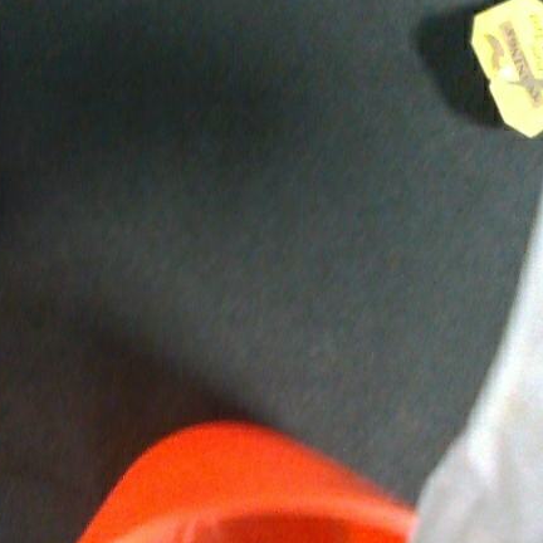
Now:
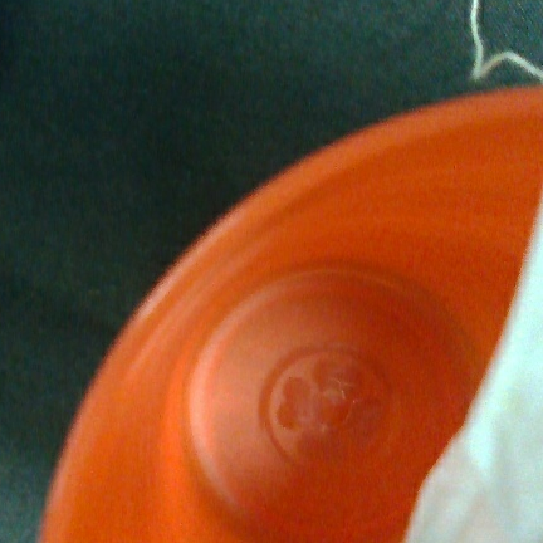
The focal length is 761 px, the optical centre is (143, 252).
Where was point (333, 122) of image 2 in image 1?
[237, 323]
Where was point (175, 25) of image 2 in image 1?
[116, 243]
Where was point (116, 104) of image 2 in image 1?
[68, 303]
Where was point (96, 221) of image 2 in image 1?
[49, 395]
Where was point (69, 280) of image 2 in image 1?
[27, 441]
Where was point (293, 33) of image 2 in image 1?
[207, 253]
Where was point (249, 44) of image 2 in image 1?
[173, 260]
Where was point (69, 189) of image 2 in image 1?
[29, 368]
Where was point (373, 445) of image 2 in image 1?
out of view
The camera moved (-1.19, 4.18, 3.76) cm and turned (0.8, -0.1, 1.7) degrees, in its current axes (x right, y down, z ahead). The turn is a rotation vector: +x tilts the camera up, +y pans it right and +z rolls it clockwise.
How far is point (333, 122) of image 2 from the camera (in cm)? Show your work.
Same point in image 1: (237, 323)
Lens distortion: small
Corrected for the turn = (237, 323) rotated by (-0.8, 0.1, -1.7) degrees = (241, 331)
Parallax in y = 331 - 122 = 209 px
Pixels from centre = 331 - 252 = 79 px
Depth = (focal length · move down - pixels from centre · move ahead) / parallax = (761 · 4.18 - 79 · 3.76) / 209 = (3180.98 - 297.04) / 209 = 2883.94 / 209 = 13.8 cm
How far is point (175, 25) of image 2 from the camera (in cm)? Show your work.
Same point in image 1: (116, 243)
Lens distortion: small
Corrected for the turn = (116, 243) rotated by (-0.8, 0.1, -1.7) degrees = (117, 254)
Parallax in y = 254 - 25 = 229 px
Pixels from centre = 254 - 252 = 2 px
Depth = (focal length · move down - pixels from centre · move ahead) / parallax = (761 · 4.18 - 2 · 3.76) / 229 = (3180.98 - 7.52) / 229 = 3173.46 / 229 = 13.9 cm
